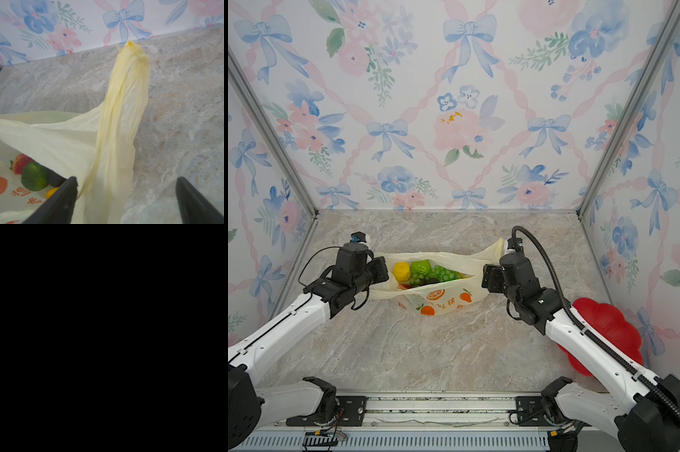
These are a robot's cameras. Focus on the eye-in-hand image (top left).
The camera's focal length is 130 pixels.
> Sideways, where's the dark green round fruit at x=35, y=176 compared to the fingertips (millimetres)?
left by 199 millimetres
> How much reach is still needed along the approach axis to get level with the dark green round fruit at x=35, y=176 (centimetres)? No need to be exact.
12 centimetres
